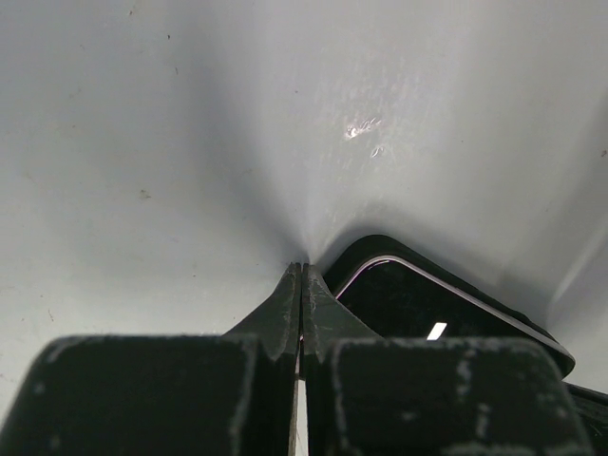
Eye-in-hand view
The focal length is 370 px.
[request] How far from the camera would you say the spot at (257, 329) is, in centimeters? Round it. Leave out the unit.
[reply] 8
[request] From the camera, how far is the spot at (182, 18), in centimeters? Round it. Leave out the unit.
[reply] 10
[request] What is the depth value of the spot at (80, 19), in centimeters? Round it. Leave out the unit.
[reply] 10
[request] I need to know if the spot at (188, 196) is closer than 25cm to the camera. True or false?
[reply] true
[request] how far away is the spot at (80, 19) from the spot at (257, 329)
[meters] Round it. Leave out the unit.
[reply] 0.09
